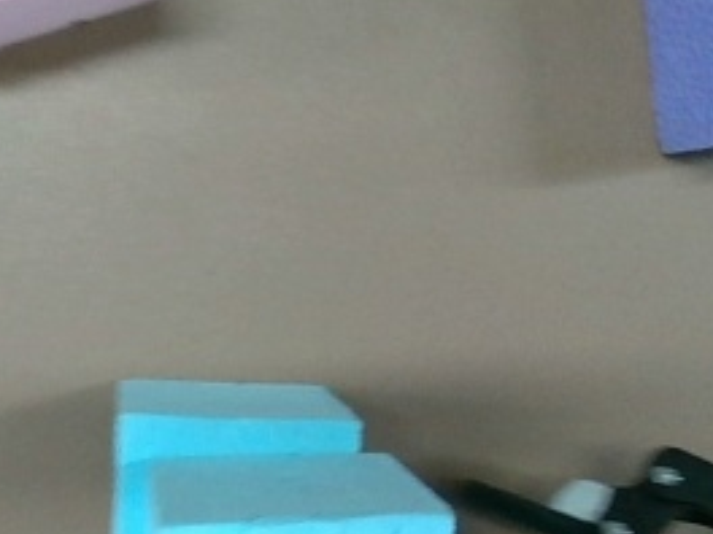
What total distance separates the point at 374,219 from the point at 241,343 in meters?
0.054

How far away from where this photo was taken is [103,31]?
302 millimetres

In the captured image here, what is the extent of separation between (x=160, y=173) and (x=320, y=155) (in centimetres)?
4.7

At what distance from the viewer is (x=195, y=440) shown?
255 millimetres

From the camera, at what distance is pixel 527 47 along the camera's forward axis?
328 mm

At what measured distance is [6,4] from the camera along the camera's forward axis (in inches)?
9.73

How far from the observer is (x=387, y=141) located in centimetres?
32.0

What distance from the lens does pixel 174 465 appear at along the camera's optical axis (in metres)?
0.245

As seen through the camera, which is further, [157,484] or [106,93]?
[106,93]

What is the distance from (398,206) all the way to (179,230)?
66 mm

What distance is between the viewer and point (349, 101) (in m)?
0.317

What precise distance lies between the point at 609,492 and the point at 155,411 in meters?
0.115

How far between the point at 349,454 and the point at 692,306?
0.137 m

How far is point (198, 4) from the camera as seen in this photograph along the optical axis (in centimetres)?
30.7

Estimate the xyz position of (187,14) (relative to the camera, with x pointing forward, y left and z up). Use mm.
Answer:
(306, 49, 72)

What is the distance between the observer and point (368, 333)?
32.2 cm

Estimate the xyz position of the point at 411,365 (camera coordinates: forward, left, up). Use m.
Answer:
(0.325, -0.016, -0.031)

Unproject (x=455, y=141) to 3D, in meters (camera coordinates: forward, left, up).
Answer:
(0.325, -0.028, 0.037)

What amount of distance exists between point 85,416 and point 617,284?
169 millimetres
